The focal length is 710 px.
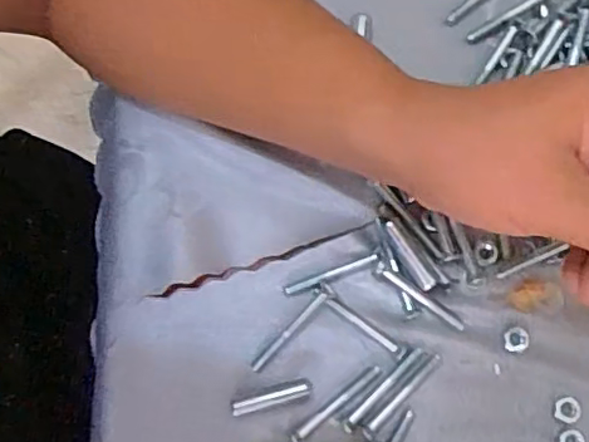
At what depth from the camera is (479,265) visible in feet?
1.203

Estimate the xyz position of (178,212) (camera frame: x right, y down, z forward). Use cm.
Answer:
(-6.0, -0.4, 37.5)

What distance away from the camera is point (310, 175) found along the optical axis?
0.379 m

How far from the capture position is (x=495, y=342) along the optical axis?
361mm

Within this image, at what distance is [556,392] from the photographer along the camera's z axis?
0.355m

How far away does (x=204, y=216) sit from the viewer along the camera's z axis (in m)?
0.375

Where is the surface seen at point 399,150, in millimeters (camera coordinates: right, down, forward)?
(43, -29, 288)

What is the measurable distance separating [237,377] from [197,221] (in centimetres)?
8.3

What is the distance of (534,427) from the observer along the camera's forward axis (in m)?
0.352

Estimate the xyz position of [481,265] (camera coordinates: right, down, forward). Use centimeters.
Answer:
(9.7, 2.3, 36.6)

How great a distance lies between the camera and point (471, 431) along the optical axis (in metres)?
0.353

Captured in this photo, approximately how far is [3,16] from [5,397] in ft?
0.968

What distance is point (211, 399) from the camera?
1.177 feet

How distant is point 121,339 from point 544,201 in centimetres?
21.9

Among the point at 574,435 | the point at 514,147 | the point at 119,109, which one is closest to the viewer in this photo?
the point at 514,147

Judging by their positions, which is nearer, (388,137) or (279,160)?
(388,137)

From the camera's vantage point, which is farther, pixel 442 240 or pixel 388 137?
pixel 442 240

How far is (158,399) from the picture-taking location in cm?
36.1

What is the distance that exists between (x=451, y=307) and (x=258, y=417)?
0.112 metres

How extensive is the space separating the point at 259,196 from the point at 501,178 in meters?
0.144

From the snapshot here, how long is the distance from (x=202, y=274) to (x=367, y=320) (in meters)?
0.088

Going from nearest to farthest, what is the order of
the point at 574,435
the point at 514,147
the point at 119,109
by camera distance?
the point at 514,147, the point at 574,435, the point at 119,109

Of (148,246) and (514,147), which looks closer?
(514,147)
